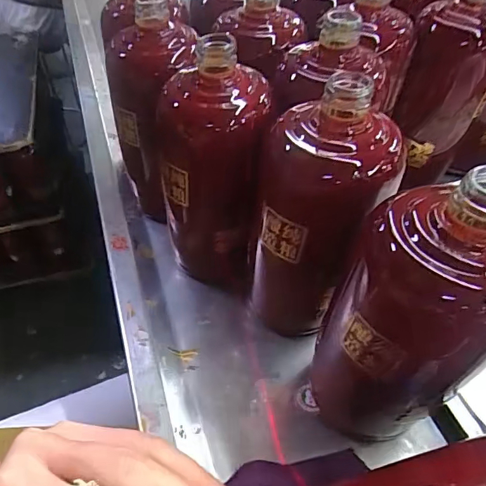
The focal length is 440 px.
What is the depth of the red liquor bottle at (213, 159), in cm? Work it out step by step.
Endpoints: (226, 33), (188, 276)
Real size ≈ 19.2 cm
Size in the image = √((226 − 188)² + (276 − 33)²) = 246 px
Depth = focal length × real size ÷ size in the image = 440 × 19.2 ÷ 246 = 34.3 cm
